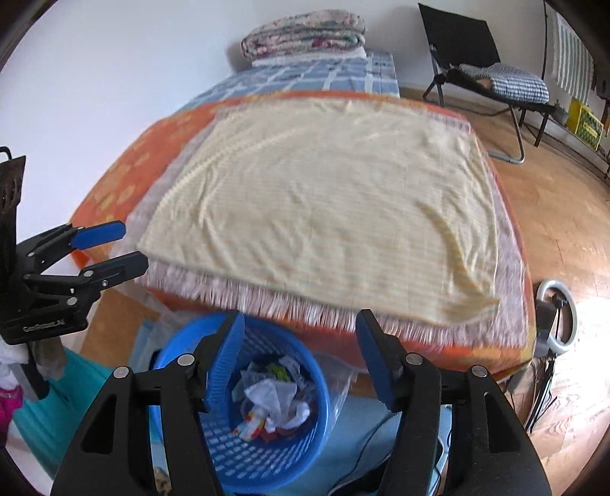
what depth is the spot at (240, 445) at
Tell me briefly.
The spot at (240, 445) lies at roughly 31.4cm from the camera.
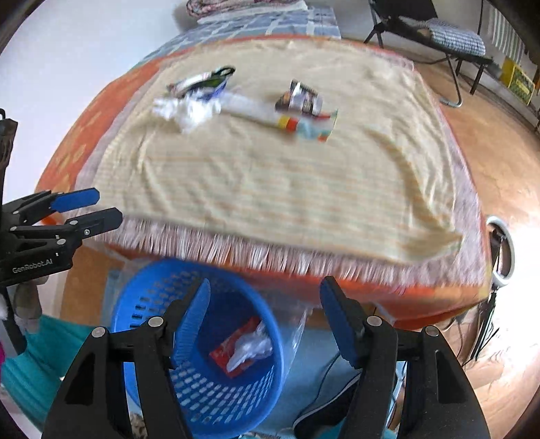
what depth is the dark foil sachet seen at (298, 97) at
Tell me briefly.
The dark foil sachet seen at (298, 97) lies at roughly 21.6cm from the camera.
